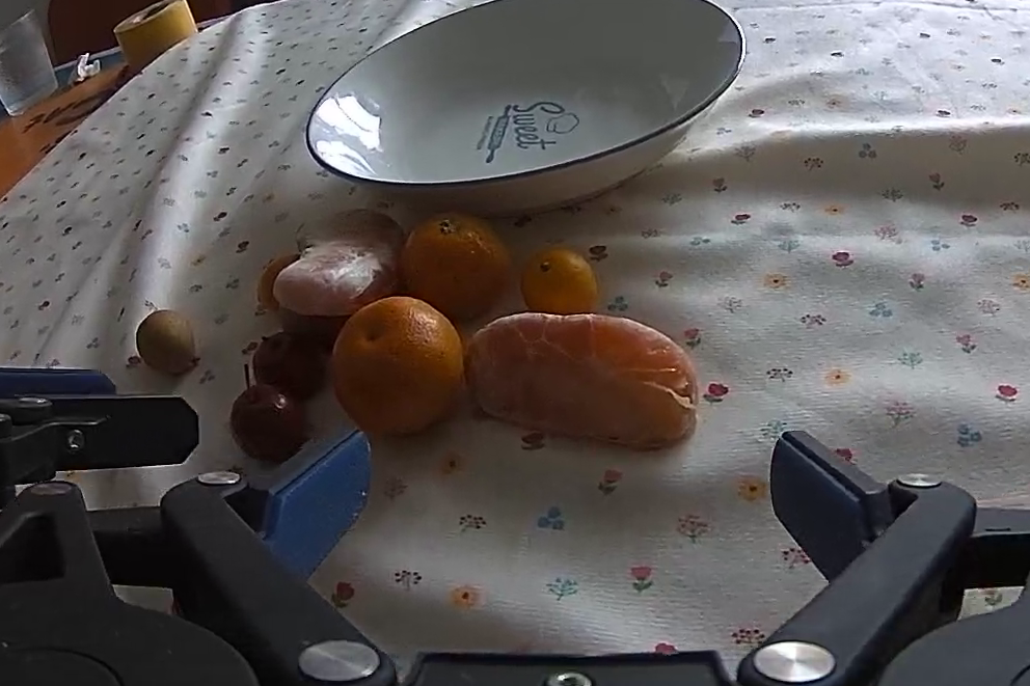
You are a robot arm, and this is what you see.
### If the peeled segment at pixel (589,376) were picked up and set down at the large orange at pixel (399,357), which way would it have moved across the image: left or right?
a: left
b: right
a

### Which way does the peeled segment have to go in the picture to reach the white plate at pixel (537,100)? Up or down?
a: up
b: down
a

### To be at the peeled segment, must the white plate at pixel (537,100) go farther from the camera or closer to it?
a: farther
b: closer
b

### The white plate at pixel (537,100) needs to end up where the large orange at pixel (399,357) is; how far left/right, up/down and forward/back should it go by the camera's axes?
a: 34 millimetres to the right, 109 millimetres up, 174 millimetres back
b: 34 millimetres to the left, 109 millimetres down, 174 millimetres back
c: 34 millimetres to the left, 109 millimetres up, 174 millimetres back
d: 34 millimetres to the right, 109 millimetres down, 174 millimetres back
b

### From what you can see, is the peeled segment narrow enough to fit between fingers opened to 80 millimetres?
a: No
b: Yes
b

